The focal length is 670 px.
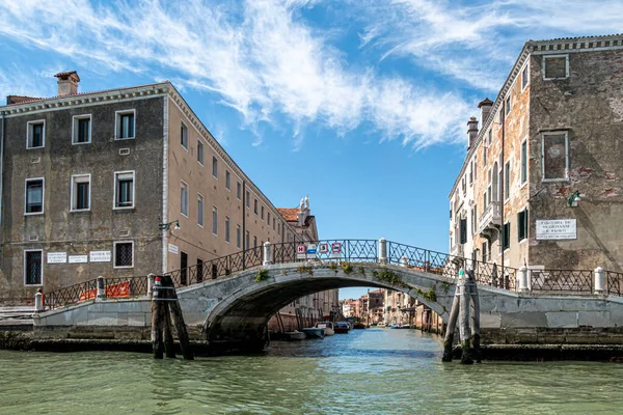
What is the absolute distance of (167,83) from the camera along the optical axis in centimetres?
2295

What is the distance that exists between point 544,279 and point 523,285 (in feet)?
4.98

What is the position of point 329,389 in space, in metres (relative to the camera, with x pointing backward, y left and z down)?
(-13.17, -0.36, 3.57)

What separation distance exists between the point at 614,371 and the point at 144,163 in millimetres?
15791

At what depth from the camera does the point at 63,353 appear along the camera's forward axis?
65.7ft

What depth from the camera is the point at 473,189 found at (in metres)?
31.1

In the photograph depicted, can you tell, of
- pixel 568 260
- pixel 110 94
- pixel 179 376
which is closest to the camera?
pixel 179 376

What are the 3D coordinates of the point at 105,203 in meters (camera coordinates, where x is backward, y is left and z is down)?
(-23.47, 7.20, -0.13)

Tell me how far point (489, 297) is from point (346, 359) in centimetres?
580

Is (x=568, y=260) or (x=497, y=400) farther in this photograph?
(x=568, y=260)

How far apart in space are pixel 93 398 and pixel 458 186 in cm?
2988

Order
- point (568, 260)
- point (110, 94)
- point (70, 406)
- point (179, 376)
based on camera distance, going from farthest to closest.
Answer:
point (110, 94) → point (568, 260) → point (179, 376) → point (70, 406)

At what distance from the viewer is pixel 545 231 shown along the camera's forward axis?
19.8 metres

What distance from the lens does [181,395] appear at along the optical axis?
11.8m

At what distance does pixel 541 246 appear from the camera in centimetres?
1967

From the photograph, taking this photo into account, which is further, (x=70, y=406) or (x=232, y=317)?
(x=232, y=317)

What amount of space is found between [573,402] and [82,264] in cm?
1728

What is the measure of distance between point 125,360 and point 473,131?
988 inches

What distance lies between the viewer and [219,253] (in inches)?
1148

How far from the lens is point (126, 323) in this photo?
68.0ft

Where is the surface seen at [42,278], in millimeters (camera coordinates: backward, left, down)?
(-23641, 9478, 2502)

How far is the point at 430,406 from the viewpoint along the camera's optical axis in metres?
11.0

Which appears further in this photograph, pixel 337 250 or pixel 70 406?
pixel 337 250
